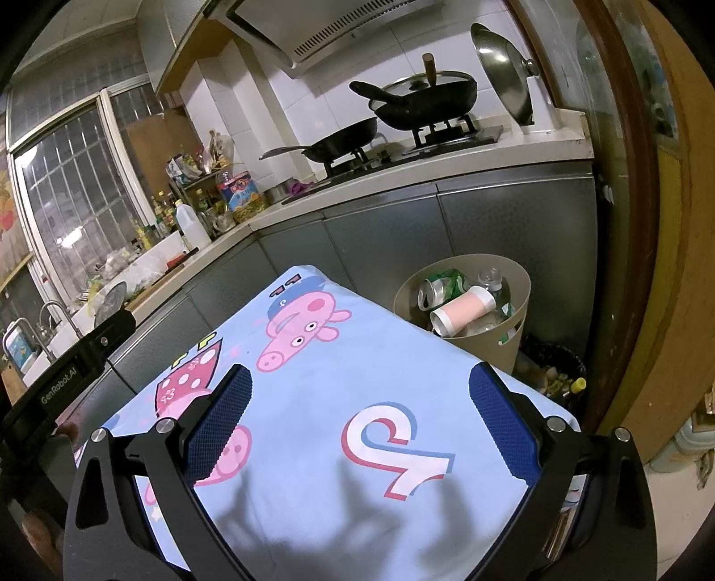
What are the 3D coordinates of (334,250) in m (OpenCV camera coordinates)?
(-0.081, -0.132, 0.879)

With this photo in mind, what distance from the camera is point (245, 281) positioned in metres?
1.025

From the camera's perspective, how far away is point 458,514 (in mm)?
149

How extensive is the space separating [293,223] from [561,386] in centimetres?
98.1

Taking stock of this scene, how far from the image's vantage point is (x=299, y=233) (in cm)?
92.0

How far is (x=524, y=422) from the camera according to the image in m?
0.069

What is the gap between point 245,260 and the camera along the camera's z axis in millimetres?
1022

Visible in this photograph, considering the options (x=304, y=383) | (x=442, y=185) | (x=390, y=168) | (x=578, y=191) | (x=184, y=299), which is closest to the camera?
(x=304, y=383)

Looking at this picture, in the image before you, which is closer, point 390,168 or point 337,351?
point 337,351

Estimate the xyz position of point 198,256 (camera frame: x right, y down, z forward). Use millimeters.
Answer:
(-602, -132, 897)

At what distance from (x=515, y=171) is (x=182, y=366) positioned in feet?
2.637

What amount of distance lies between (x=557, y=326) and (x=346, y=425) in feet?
2.093

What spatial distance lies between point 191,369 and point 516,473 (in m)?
0.557

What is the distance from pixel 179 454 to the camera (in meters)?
0.062

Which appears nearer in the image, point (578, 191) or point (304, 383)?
point (304, 383)

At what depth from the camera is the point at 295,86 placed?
1075mm

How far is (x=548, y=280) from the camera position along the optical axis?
1.790 feet
